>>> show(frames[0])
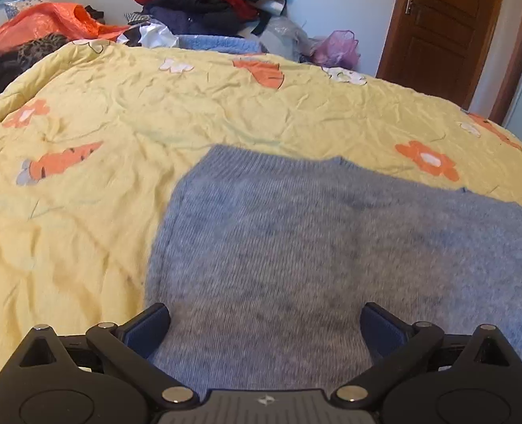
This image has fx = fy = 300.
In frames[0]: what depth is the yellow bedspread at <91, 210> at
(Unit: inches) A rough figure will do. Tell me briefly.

The yellow bedspread at <91, 210> sits about 8 inches away.

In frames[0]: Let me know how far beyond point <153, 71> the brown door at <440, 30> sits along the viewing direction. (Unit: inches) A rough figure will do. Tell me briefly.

About 49 inches further away.

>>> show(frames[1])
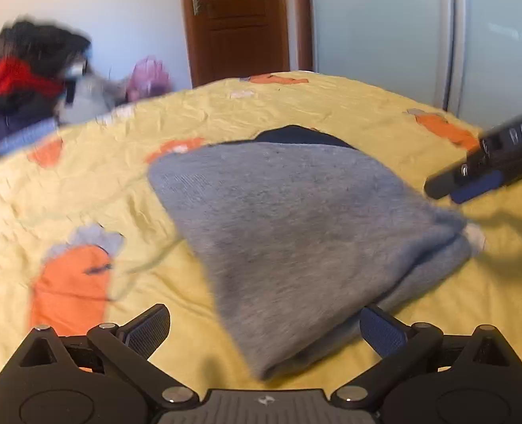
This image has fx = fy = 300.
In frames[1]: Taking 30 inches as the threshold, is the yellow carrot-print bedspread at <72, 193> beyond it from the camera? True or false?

false

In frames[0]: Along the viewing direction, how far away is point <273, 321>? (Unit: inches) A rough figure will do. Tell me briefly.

Somewhere near 5 inches.

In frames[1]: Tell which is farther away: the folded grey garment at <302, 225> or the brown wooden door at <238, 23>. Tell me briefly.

I think the brown wooden door.

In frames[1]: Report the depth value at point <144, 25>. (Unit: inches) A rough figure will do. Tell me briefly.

Point <144, 25> sits about 72 inches away.

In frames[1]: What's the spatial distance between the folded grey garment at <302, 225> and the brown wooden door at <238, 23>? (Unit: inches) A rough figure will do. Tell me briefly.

Estimated: 98 inches.

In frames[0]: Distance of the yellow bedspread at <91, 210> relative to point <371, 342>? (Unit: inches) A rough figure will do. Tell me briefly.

Close to 8 inches.

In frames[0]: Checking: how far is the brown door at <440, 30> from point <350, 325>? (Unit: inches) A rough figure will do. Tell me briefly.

The distance is about 100 inches.

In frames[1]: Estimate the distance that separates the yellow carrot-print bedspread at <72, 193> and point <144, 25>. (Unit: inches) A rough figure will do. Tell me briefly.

I'd say 85 inches.

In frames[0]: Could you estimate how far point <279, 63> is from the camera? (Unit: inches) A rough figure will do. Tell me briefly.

Roughly 23 inches from the viewpoint.

